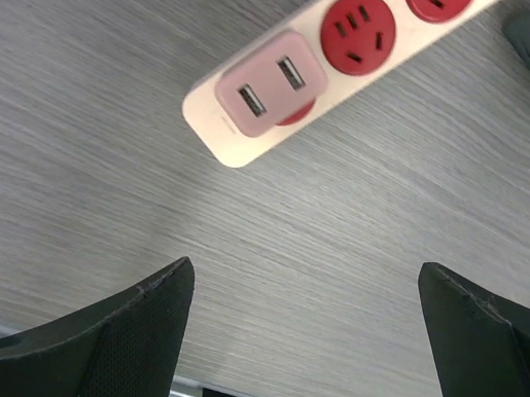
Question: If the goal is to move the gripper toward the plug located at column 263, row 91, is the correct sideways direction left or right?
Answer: left

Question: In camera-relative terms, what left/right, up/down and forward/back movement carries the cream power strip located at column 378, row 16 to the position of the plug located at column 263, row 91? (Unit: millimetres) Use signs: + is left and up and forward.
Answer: +49, -46, -34

